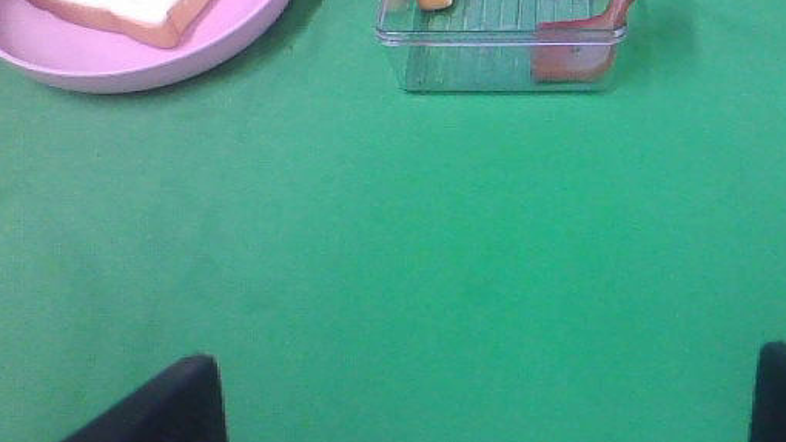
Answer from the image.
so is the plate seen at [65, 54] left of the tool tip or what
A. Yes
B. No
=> A
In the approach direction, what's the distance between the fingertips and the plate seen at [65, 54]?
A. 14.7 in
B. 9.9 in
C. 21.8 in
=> A
